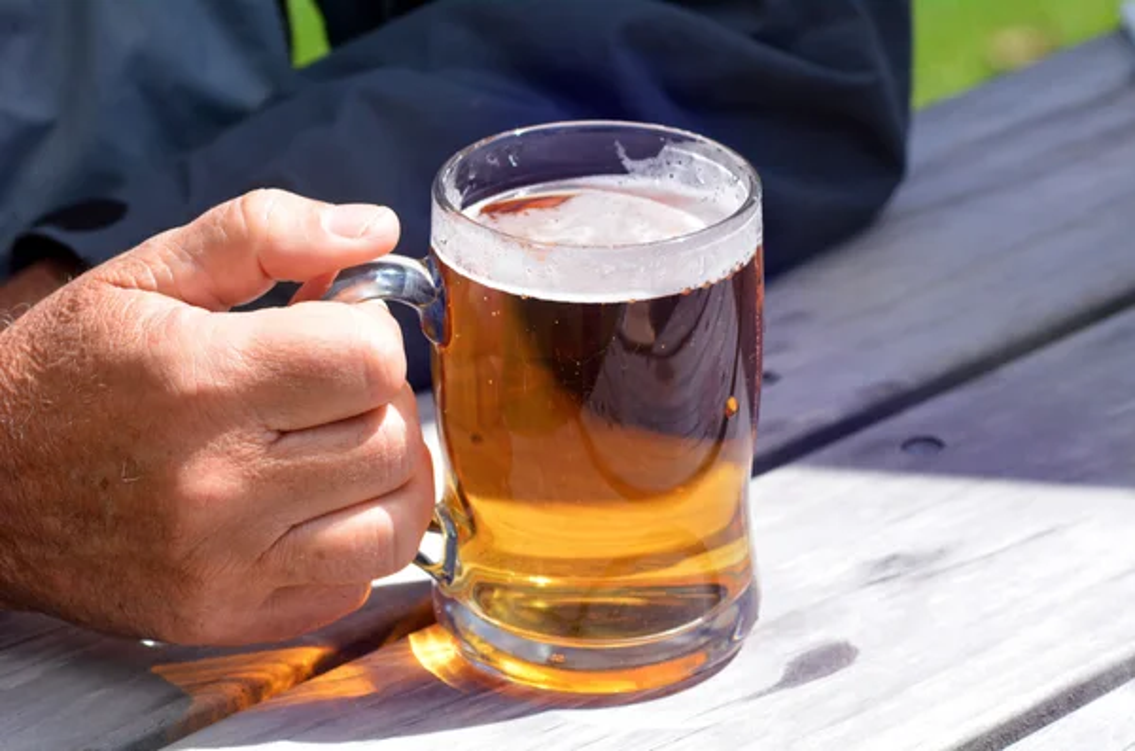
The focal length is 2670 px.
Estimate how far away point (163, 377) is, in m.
0.685
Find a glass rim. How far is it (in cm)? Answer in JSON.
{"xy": [610, 123], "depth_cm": 73.1}
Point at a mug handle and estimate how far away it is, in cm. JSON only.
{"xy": [430, 313], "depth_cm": 69.9}
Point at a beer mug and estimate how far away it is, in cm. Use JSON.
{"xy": [589, 400], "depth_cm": 67.1}
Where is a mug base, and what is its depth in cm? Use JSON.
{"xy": [604, 659], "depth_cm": 70.1}
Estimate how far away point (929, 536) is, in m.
0.759
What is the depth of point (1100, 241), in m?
0.930
